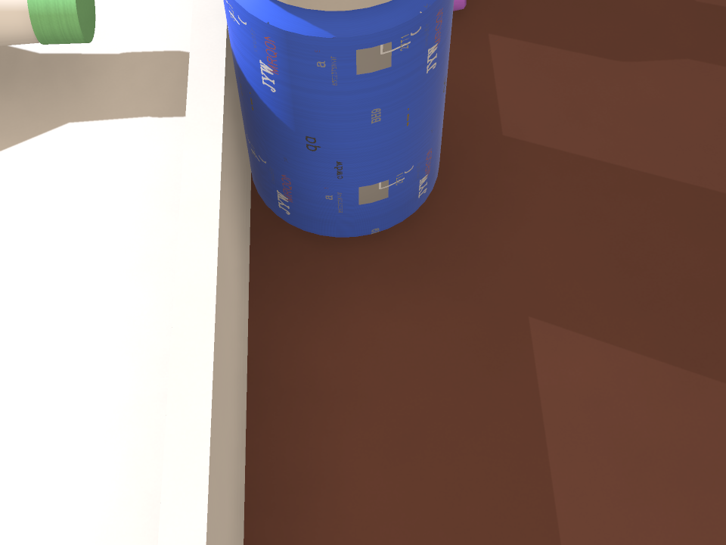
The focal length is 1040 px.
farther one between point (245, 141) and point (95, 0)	point (95, 0)
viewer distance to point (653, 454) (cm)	32.2
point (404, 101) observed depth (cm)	30.7
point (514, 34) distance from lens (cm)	41.6
